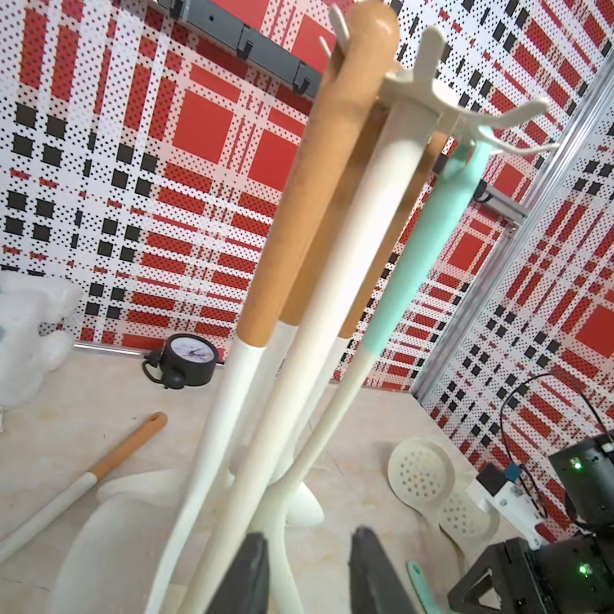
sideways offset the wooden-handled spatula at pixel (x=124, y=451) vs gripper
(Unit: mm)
211 millimetres left
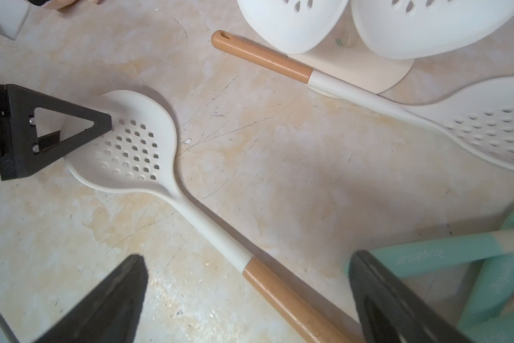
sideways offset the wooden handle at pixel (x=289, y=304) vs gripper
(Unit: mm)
35 millimetres right
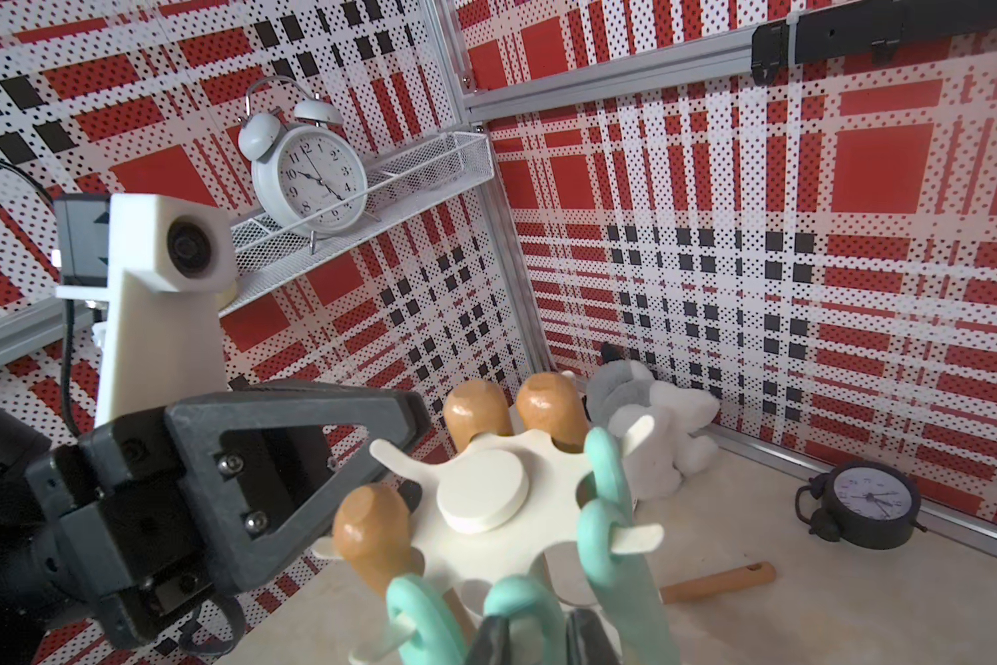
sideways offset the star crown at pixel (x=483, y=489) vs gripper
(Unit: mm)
16 millimetres left
